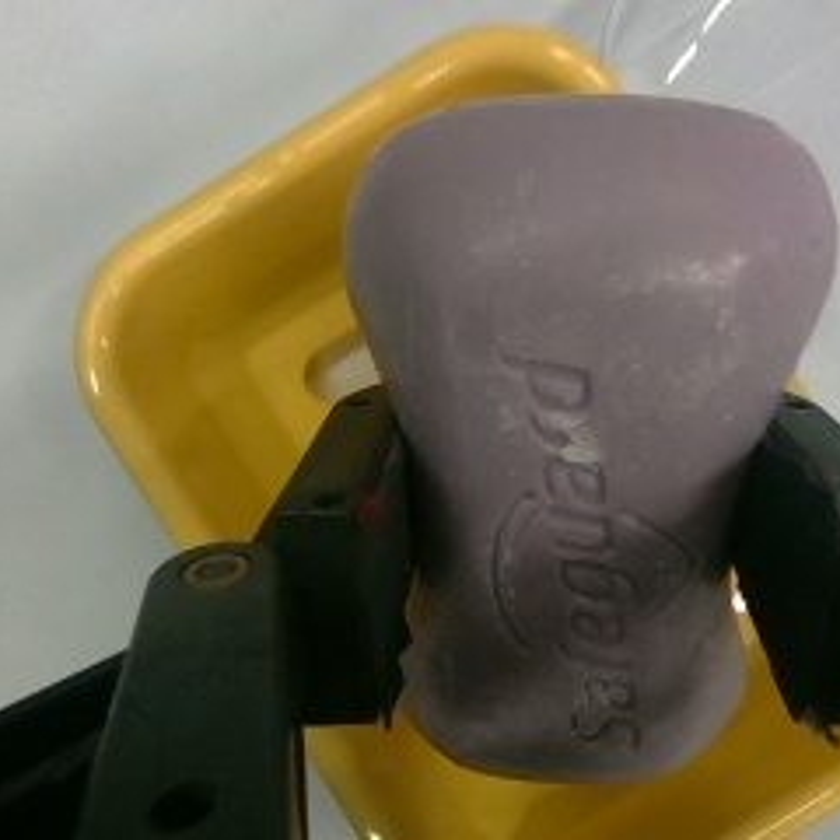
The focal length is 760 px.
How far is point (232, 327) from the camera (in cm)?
13.4
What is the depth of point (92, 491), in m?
0.151
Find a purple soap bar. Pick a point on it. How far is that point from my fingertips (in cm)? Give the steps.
Where the fingertips would meet: at (565, 470), depth ≈ 11.4 cm
Purple soap bar: at (589, 236), depth ≈ 7.3 cm
Ahead = object depth − fingertip depth = 7.3 − 11.4 = -4.1 cm
Right of the fingertips ≈ -0.1 cm
Down from the fingertips ≈ -2.5 cm
Distance = √(ahead² + right² + down²) = √((-4.1)² + (-0.1)² + (-2.5)²) = 4.8 cm
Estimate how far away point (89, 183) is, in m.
0.149
